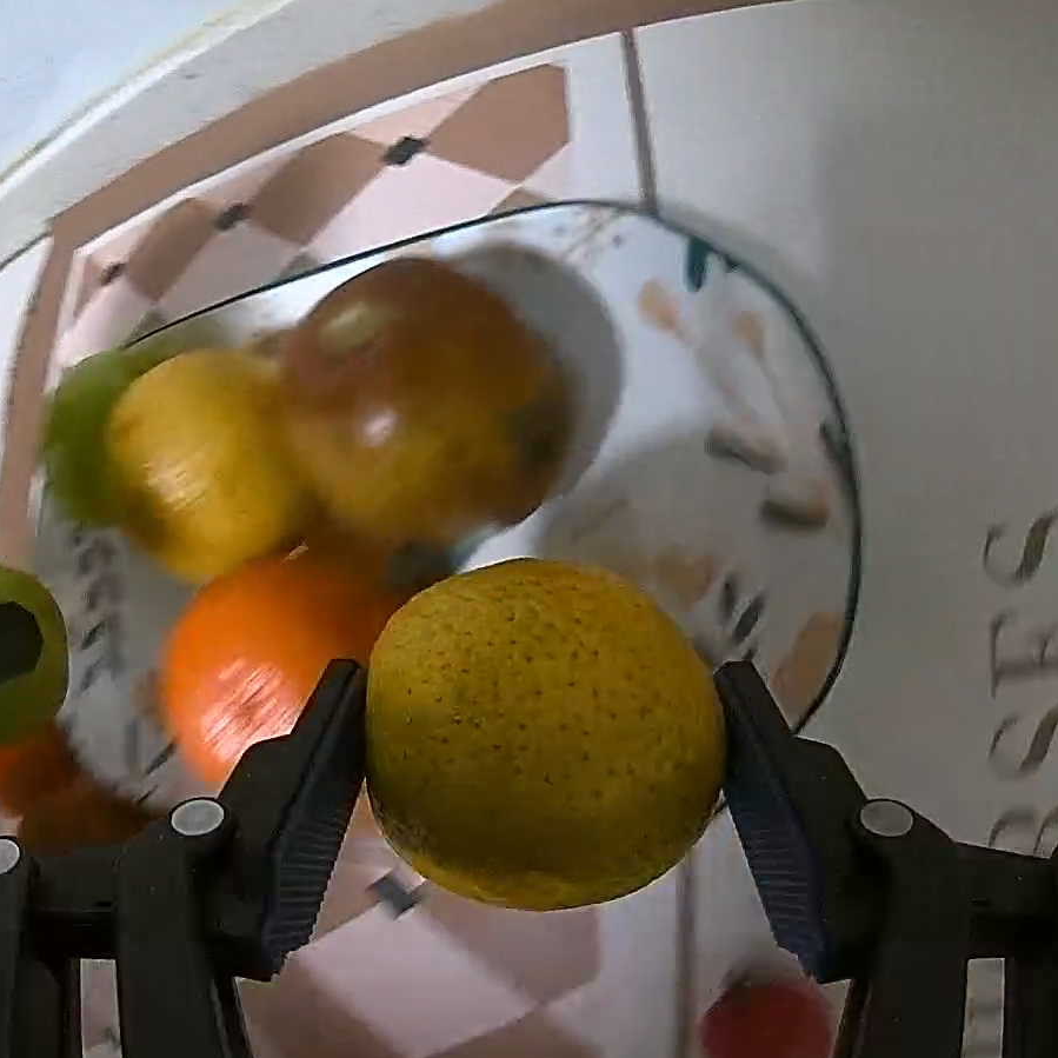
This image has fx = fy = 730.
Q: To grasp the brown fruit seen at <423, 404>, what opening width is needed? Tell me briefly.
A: The brown fruit seen at <423, 404> has a width of 55mm.
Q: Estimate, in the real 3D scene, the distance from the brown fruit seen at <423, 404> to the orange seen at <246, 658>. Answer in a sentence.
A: The real-world distance between the brown fruit seen at <423, 404> and the orange seen at <246, 658> is approximately 66mm.
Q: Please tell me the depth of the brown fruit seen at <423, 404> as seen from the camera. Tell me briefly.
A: The depth of the brown fruit seen at <423, 404> is 133mm.
